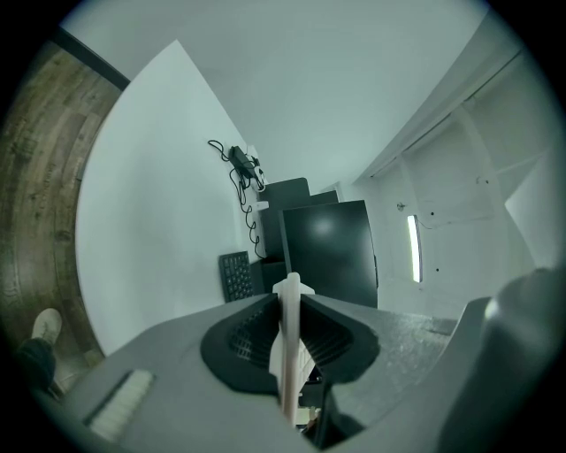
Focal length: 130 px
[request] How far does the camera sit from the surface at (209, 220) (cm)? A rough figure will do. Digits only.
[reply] 25
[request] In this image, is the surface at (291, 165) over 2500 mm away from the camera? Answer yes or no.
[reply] No.
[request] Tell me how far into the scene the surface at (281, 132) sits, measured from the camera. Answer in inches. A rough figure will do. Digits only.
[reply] 44
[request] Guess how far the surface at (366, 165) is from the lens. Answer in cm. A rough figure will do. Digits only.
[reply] 208
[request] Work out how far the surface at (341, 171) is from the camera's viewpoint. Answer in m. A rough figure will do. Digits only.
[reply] 2.16
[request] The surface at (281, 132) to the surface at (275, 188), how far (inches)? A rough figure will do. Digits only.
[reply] 36
